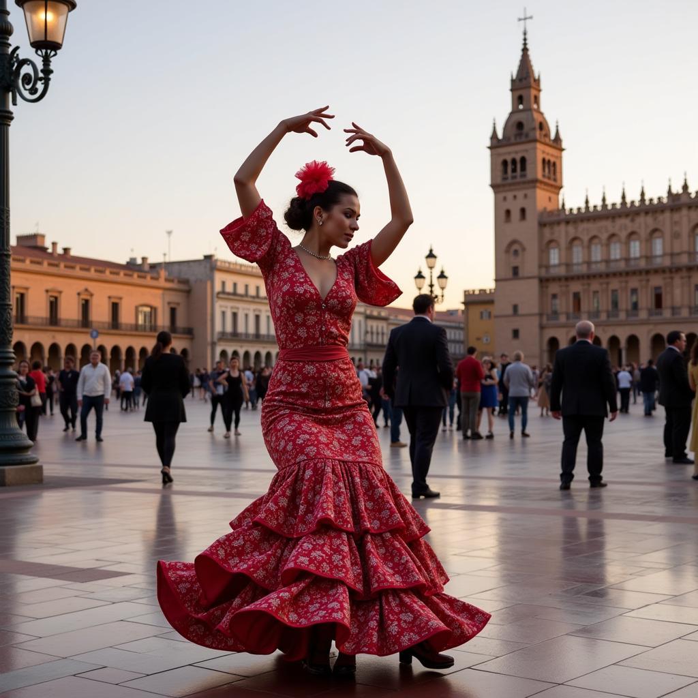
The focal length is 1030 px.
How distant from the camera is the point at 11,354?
386 inches

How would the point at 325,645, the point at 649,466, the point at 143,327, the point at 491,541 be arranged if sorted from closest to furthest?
the point at 325,645, the point at 491,541, the point at 649,466, the point at 143,327

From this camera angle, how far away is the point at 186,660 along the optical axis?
366 centimetres

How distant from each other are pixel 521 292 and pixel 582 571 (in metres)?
74.4

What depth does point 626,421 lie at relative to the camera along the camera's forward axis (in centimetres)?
2277

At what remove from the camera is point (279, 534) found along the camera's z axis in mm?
3389

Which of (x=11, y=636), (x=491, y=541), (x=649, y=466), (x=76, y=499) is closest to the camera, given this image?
(x=11, y=636)

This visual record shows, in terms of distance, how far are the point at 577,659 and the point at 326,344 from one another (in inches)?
55.4

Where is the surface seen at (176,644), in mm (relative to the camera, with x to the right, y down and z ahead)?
(-649, 1115, 3898)

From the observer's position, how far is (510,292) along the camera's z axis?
260 feet

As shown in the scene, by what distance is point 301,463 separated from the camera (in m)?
3.47

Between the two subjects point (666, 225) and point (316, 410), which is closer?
point (316, 410)

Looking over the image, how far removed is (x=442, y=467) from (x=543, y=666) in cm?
829

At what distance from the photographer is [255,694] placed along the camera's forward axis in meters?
3.21

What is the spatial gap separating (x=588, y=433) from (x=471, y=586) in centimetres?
505

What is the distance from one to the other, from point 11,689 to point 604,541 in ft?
13.3

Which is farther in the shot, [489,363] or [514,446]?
[489,363]

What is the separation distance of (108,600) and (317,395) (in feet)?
5.70

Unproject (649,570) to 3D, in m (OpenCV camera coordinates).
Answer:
(1.56, 1.15, 5.38)

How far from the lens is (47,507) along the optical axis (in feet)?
27.0

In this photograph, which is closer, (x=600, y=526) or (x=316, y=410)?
(x=316, y=410)

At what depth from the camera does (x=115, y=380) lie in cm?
4788

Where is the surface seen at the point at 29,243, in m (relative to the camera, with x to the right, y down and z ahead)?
(-21.98, -7.29, 71.12)
